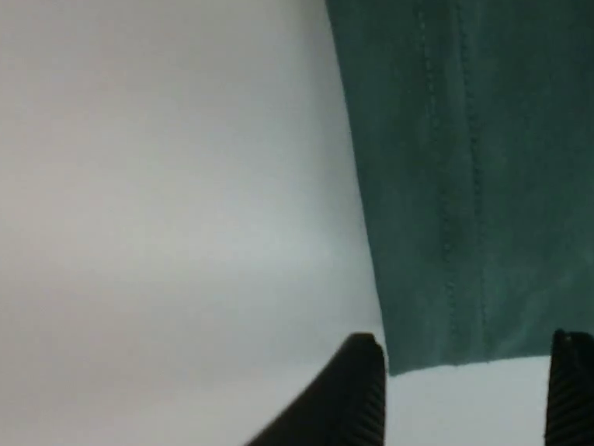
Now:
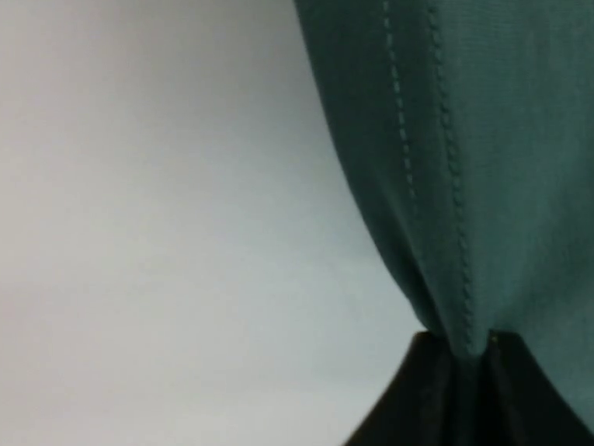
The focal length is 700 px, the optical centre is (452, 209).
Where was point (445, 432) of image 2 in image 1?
on the gripper
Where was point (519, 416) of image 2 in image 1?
on the gripper
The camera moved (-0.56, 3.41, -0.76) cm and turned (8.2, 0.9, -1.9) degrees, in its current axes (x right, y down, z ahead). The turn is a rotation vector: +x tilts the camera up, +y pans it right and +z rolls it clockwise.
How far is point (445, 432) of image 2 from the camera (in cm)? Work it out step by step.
In image 1: it moves with the camera, so can't triangulate
Depth by eye ≈ 9.0 cm
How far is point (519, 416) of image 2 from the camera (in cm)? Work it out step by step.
In image 1: it moves with the camera, so can't triangulate
Depth by eye ≈ 8.7 cm
